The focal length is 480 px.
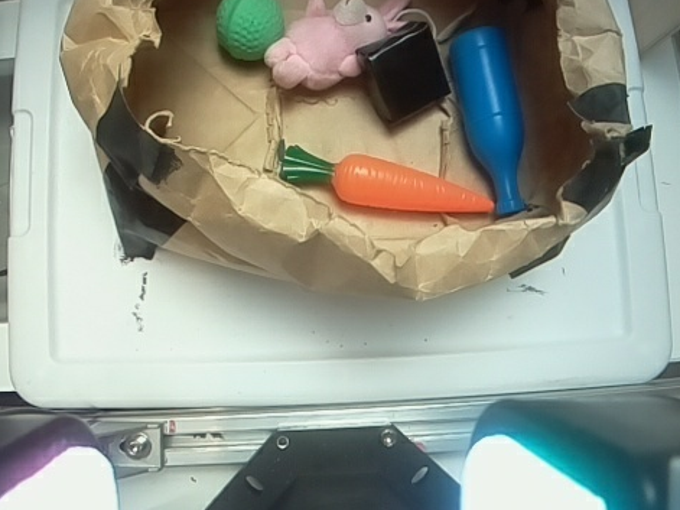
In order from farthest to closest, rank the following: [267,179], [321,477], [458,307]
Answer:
[458,307], [321,477], [267,179]

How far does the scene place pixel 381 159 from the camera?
0.951 ft

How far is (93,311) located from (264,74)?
0.183 metres

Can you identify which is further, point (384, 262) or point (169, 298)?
point (169, 298)

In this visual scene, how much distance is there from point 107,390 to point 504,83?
298 millimetres

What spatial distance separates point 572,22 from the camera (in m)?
0.219

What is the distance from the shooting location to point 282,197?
0.568 feet

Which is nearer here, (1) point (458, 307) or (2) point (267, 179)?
(2) point (267, 179)

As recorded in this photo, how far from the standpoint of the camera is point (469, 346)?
29.8cm

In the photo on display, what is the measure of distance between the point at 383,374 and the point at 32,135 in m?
0.271

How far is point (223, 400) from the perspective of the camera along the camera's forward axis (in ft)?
0.903

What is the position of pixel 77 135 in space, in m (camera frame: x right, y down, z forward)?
(-0.168, -0.079, 0.289)

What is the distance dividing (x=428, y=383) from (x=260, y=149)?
175mm

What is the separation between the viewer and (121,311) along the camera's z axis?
277 millimetres

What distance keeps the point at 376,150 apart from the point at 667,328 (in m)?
0.218

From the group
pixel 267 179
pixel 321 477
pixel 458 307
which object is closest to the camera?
pixel 267 179

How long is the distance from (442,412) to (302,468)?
9.4cm

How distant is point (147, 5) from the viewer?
0.673 feet

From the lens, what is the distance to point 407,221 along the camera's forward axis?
299 millimetres

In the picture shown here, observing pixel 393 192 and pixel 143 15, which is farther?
pixel 393 192

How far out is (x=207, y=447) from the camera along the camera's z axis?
26.9 cm

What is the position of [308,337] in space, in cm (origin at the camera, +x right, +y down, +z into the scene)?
(-1.9, 4.9, 28.7)

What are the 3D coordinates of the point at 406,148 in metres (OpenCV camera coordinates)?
(0.042, -0.067, 0.310)
